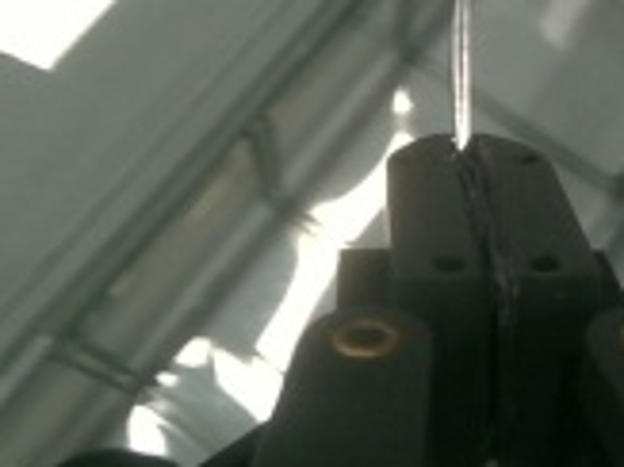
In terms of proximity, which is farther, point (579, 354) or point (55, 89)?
point (55, 89)

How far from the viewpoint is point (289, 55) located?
0.182 m

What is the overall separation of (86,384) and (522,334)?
122 mm

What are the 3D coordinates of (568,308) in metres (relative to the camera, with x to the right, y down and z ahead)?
(0.024, 0.007, 0.077)

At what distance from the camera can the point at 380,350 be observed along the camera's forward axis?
0.232 feet

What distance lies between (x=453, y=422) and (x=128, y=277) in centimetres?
11.7

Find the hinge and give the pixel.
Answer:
(461, 66)

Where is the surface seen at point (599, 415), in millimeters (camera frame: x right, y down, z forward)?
(23, 15, 67)

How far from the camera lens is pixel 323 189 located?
0.188 m

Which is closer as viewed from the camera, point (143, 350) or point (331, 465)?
point (331, 465)

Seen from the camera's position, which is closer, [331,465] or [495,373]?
[331,465]

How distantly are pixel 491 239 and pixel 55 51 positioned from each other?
0.146 meters

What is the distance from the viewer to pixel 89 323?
18.0cm

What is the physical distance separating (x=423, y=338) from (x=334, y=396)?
1.0 cm

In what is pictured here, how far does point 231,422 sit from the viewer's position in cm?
17.5

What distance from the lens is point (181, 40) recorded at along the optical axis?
0.654 ft

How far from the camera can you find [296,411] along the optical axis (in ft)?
0.210

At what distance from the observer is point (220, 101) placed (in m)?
0.195
